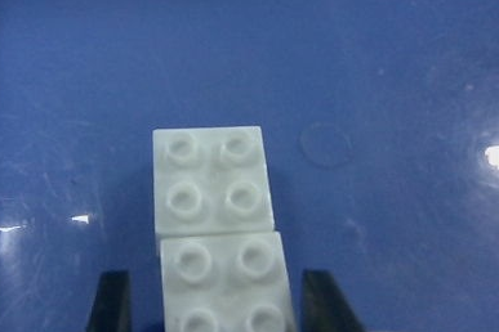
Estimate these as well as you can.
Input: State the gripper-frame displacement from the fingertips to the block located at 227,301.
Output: 0.2 cm to the right, 0.8 cm up, 1.1 cm back
